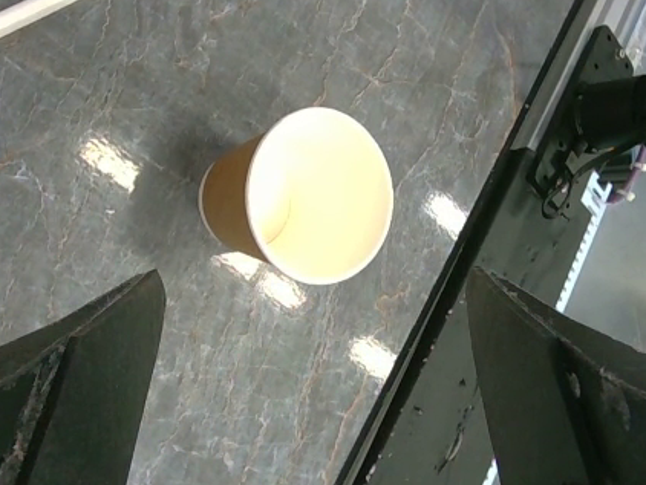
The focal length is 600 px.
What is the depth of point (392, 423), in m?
0.447
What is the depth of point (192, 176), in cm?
36.1
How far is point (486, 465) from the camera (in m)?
0.497
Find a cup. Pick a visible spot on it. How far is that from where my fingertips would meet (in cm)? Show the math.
Where the fingertips would meet: pixel (312, 283), depth ~ 14.9 cm
Cup: pixel (299, 199), depth ~ 38.2 cm
Forward = object depth - fingertip depth = 38.2 - 14.9 = 23.3 cm
Right of the fingertips ~ -1.1 cm
Down from the fingertips ~ -2.4 cm
Total distance = sqrt(forward**2 + right**2 + down**2) = sqrt(23.3**2 + (-1.1)**2 + (-2.4)**2) = 23.4 cm
